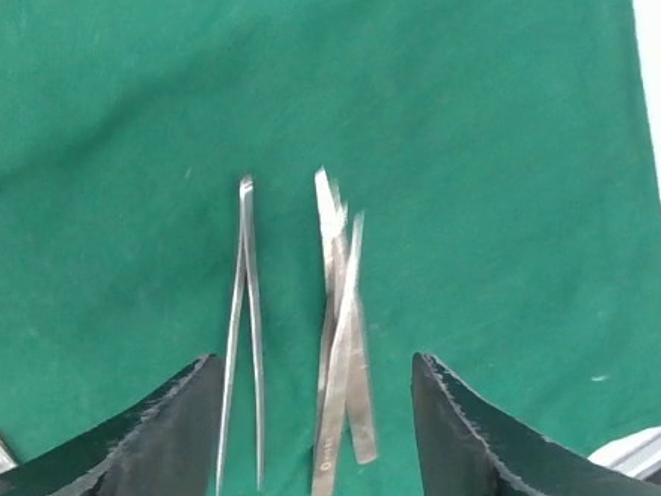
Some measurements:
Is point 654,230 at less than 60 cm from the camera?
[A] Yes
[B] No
A
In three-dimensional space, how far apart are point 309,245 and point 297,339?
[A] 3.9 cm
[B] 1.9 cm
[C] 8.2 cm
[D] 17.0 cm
A
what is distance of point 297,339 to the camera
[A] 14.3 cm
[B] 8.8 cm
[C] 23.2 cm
C
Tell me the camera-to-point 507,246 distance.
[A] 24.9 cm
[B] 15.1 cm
A
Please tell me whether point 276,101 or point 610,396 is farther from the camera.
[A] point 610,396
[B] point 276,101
A
